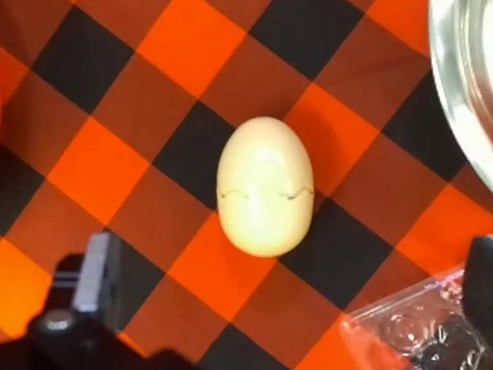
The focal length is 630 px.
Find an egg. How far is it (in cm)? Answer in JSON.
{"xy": [266, 174], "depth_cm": 28.3}
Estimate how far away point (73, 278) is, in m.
0.138
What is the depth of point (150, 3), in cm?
32.5
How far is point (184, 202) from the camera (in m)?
0.333
